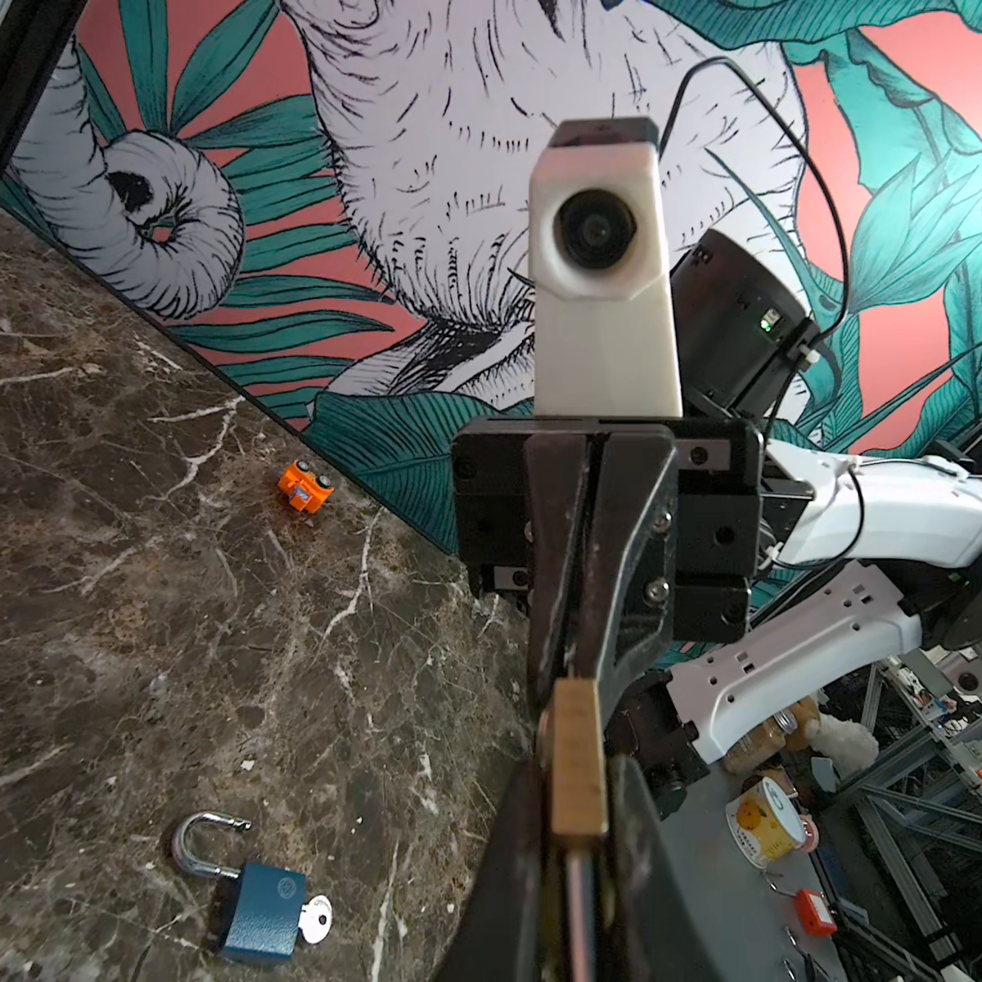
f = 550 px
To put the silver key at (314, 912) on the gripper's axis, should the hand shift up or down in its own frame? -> down
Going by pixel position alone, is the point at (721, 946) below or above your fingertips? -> below
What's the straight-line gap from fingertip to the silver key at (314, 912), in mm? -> 307 mm
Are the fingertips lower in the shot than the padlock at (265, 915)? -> no
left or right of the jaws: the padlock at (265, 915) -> left
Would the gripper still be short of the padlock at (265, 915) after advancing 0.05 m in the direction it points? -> yes
